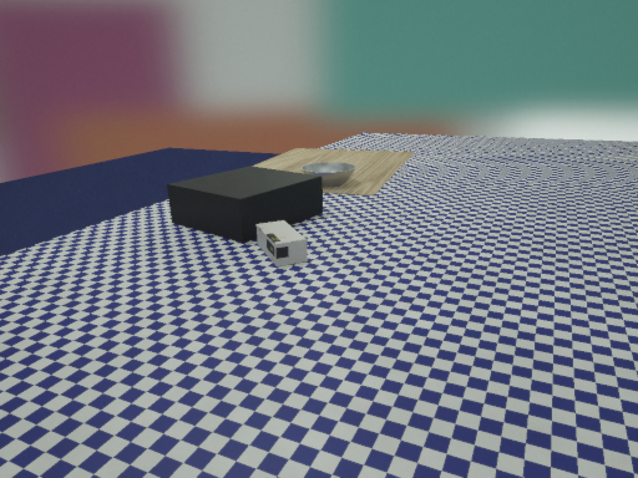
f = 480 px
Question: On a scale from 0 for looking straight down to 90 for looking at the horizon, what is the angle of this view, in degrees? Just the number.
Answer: 71

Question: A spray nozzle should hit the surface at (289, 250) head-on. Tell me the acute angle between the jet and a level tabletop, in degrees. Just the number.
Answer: 0

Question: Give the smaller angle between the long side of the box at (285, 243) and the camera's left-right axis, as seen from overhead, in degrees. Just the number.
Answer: 68

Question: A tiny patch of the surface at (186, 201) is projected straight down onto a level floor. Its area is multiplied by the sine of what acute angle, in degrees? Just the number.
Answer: 0

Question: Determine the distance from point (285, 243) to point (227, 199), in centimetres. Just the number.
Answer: 10

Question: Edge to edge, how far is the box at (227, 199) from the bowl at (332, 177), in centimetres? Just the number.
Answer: 9

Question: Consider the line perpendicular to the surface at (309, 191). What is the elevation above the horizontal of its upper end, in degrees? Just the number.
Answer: 0

